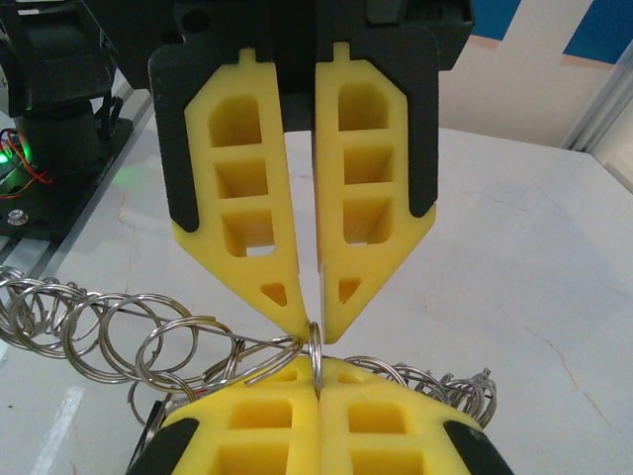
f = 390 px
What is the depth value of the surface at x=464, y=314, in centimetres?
~34.0 centimetres.
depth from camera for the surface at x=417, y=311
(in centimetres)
~33.3 centimetres.
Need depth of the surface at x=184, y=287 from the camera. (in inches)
~12.1 inches.
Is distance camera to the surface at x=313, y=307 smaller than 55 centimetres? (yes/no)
Yes.
